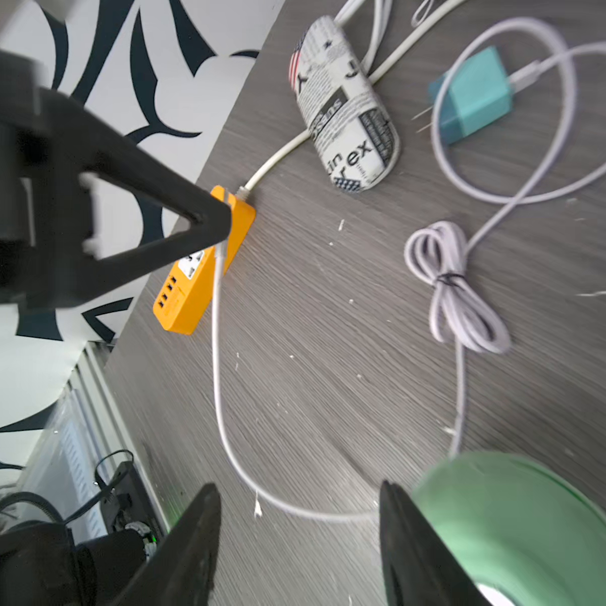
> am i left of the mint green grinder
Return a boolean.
true
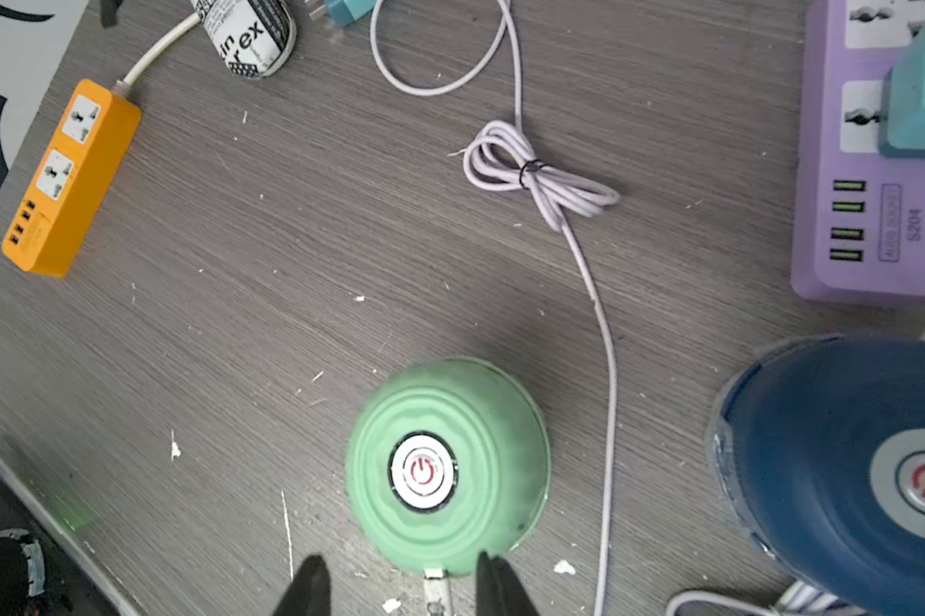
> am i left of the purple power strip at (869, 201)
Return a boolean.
true
